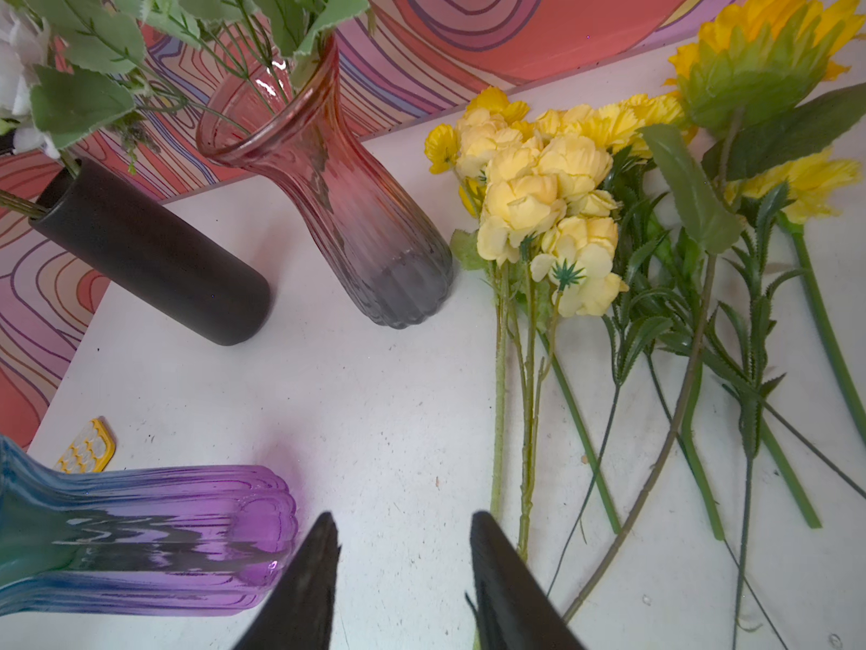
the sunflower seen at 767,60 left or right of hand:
right
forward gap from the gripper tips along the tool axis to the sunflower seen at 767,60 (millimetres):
191
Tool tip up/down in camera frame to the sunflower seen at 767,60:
up
